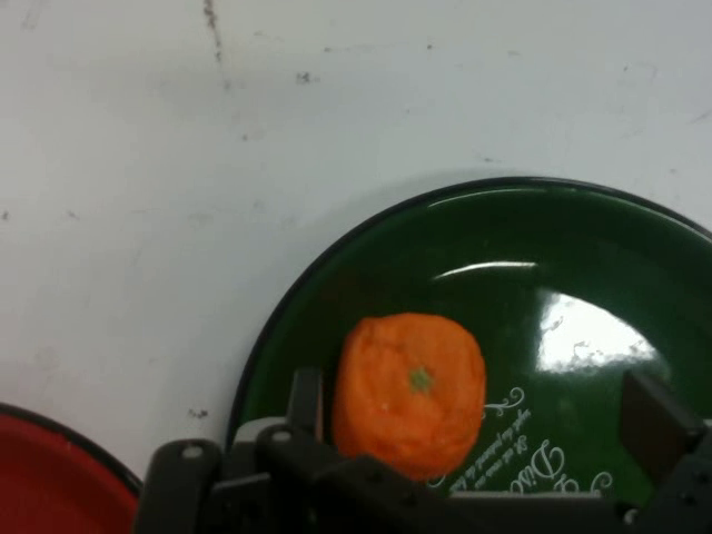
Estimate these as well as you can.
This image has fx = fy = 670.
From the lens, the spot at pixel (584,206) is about 10.7 inches away.
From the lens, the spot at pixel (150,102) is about 13.0 inches away.
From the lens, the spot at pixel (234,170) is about 12.5 inches away.
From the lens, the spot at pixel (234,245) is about 12.0 inches away.
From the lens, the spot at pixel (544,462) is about 10.4 inches away.
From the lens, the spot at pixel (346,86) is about 13.0 inches away.
